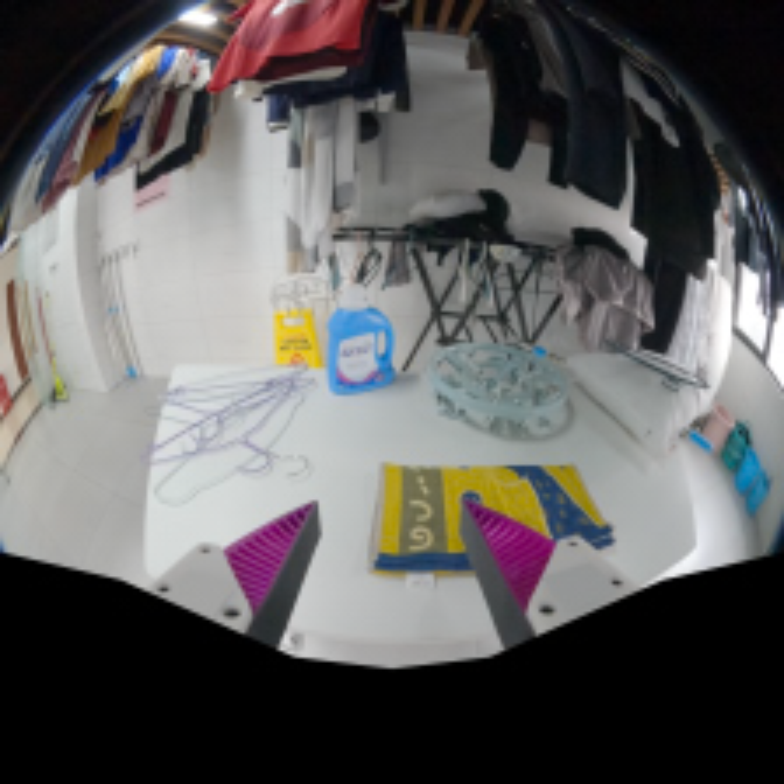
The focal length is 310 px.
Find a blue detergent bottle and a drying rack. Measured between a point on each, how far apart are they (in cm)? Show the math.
Blue detergent bottle: pixel (358, 330), depth: about 61.0 cm
Drying rack: pixel (509, 316), depth: about 171.2 cm
Offset in the image plane: about 83.4 cm
Depth offset = 171.2 - 61.0 = 110.2 cm
Total distance = sqrt(offset in the image plane^2 + depth offset^2) = sqrt(83.4^2 + 110.2^2) = 138.2 cm
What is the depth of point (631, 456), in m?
0.495
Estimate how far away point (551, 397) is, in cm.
60.7
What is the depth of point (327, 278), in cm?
106.3
